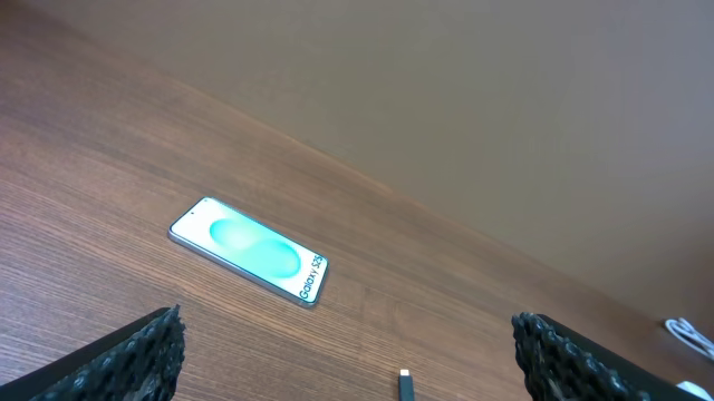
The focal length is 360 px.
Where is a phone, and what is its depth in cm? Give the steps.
Pixel: (214, 230)
Endpoints: (184, 214), (322, 285)
Apparent size = √((322 − 184)² + (285 − 214)²) = 155 px
True size ≈ 14.7 cm
Distance from the camera = focal length × true size / apparent size = 360 × 14.7 / 155 = 34.1 cm
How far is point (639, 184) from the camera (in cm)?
62.1
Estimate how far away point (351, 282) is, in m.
0.389
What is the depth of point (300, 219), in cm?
43.3
